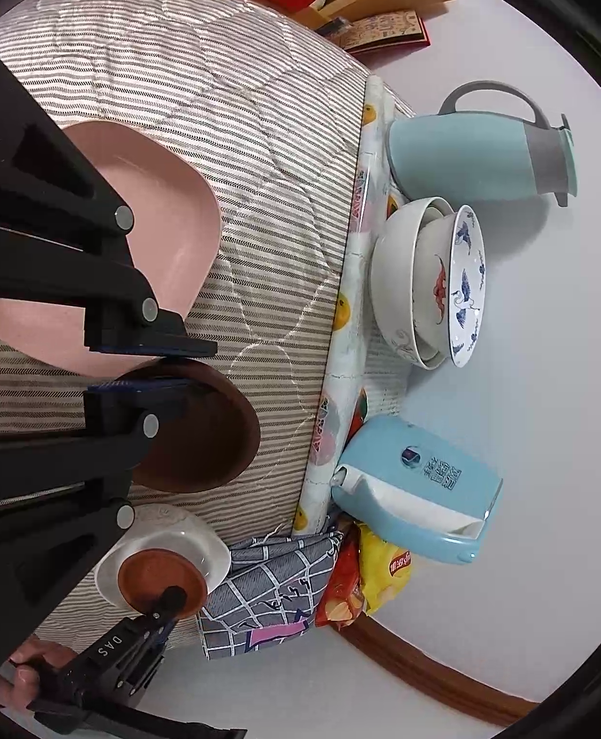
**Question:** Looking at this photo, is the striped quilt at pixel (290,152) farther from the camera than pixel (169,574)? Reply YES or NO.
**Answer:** YES

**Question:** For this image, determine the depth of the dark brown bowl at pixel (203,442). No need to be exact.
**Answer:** 122mm

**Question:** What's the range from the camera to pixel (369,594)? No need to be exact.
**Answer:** 352mm

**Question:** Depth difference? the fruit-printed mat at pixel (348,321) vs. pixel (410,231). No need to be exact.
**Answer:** 57mm

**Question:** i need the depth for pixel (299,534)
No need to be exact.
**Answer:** 330mm

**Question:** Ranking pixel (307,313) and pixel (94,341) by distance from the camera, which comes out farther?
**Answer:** Pixel (307,313)

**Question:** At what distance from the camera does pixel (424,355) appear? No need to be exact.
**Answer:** 313mm

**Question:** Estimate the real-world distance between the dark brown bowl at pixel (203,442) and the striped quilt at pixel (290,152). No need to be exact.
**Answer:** 254mm

